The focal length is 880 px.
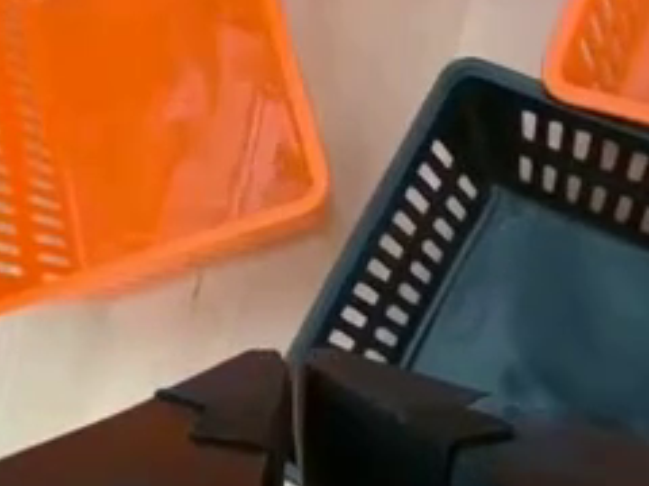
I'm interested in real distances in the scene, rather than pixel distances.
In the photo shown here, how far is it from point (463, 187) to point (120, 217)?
12.1 cm

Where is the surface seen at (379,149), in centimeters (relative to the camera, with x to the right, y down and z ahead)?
(1.7, -3.1, 29.7)

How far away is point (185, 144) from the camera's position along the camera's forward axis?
1.014 feet

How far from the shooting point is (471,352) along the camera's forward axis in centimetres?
26.8

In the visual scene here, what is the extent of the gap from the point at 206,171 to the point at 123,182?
0.033m

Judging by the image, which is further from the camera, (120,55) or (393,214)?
(120,55)

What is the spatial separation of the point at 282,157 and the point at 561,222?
91 millimetres

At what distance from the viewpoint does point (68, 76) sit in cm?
32.8

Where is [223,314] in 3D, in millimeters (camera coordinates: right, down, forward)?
(-35, 24, 294)

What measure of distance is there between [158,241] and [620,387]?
0.499 ft

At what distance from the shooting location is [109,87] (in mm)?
323

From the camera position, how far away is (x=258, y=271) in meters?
0.295

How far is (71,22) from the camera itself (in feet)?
1.098

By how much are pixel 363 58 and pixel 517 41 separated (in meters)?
0.050

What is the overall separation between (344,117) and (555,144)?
84mm

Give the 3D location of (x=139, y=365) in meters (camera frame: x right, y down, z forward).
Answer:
(-0.064, 0.042, 0.296)

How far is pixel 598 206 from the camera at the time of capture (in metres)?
0.258

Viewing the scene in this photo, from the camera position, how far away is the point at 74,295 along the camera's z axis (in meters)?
0.262

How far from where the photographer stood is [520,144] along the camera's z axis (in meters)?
0.249
